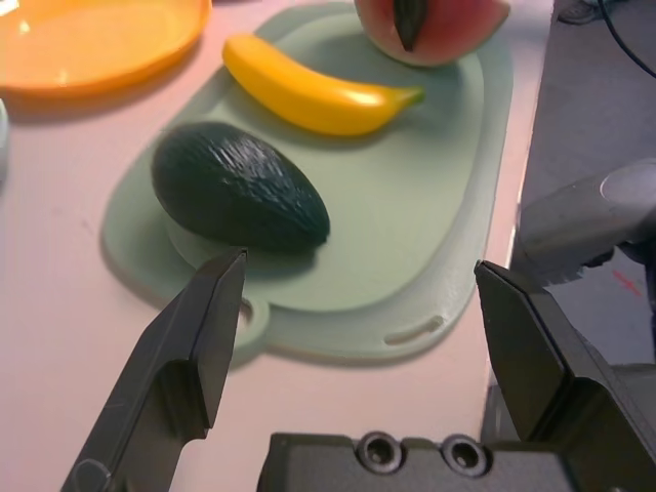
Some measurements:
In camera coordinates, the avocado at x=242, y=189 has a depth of 17.8 cm.
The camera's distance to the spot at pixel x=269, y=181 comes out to 18.2 cm.
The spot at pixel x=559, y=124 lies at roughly 124.5 cm from the camera.
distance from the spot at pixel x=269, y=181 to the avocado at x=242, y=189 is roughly 1.2 cm
